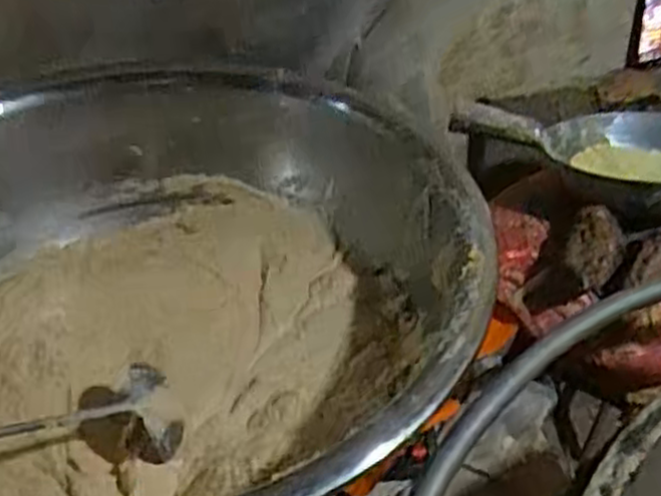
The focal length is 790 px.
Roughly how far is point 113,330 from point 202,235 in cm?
16.2

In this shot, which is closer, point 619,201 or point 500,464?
point 500,464

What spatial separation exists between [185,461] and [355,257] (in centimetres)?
29.4

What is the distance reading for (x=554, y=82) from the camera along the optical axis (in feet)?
3.619

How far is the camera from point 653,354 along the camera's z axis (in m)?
0.757

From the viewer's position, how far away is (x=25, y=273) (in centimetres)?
86.6

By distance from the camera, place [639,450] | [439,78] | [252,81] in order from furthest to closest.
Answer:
1. [439,78]
2. [252,81]
3. [639,450]

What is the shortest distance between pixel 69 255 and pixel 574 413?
569mm

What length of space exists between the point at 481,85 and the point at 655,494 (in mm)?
720

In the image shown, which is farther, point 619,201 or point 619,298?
point 619,201

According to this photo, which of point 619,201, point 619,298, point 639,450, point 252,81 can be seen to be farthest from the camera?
point 252,81

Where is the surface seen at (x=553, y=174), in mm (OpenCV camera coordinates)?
(255, -84, 883)

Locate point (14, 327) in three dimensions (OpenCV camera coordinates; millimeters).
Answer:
(-307, 77, 800)

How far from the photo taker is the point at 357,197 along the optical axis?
0.914m

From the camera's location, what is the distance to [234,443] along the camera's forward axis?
0.714 metres

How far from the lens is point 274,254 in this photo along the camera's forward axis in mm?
911

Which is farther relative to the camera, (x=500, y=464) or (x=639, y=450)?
(x=500, y=464)

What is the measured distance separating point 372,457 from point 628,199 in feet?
1.447

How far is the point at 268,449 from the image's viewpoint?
685 mm

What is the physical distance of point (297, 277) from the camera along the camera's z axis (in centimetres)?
88.8

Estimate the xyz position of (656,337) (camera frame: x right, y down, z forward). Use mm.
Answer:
(327, 90, 764)

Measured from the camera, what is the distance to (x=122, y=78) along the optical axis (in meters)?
0.932

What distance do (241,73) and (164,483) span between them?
0.433 m
